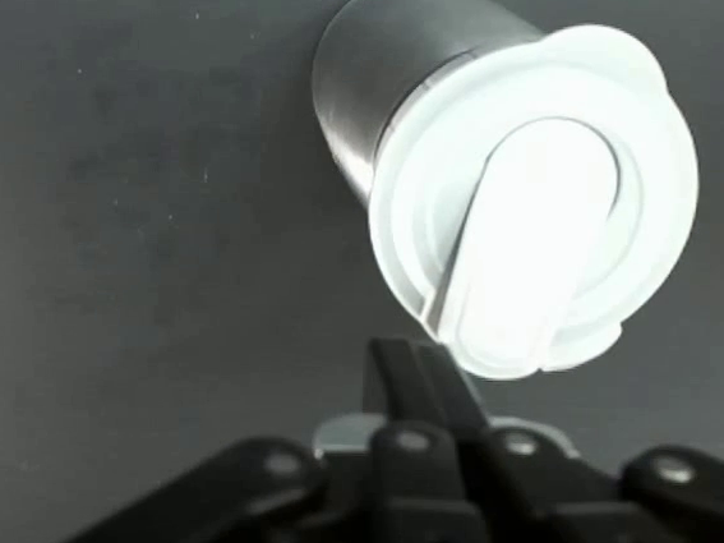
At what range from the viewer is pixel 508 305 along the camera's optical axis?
0.261 m

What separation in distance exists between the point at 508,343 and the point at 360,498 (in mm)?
148

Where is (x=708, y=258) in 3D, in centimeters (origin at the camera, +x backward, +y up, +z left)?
(-53.9, 0.6, -18.6)

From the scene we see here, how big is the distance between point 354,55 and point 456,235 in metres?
0.146

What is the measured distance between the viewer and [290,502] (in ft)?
0.377

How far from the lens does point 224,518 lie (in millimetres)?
106

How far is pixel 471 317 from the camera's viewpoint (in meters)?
0.260

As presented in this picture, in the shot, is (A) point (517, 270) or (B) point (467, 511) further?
(A) point (517, 270)

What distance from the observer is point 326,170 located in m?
0.497

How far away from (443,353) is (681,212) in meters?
0.129

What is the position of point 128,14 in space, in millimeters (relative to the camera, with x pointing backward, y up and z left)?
(-458, 128, 116)

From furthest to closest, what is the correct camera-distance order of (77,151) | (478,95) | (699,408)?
(699,408), (77,151), (478,95)

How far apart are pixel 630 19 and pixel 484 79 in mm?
273

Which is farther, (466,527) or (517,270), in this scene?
(517,270)

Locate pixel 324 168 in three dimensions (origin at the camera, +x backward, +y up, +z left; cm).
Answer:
(-49.6, 5.4, 2.0)

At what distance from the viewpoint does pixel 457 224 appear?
259 millimetres

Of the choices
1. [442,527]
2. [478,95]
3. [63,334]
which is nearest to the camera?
[442,527]

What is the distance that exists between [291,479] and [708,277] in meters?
0.470

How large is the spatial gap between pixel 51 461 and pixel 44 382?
53mm

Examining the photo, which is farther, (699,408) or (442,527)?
(699,408)

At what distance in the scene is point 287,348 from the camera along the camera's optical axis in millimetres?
531

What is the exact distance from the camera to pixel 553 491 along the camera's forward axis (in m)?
0.118

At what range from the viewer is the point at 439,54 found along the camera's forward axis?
0.286 meters
